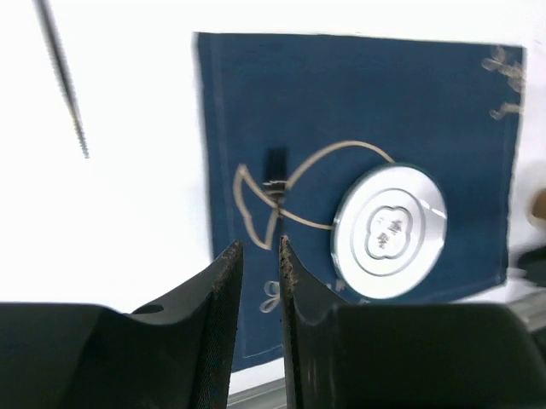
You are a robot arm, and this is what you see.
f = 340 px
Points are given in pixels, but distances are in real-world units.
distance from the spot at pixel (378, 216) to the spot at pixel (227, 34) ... 10.7 inches.
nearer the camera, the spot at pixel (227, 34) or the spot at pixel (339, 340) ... The spot at pixel (339, 340).
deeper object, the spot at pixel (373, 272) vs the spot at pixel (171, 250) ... The spot at pixel (373, 272).
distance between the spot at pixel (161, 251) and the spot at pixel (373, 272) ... 10.4 inches.
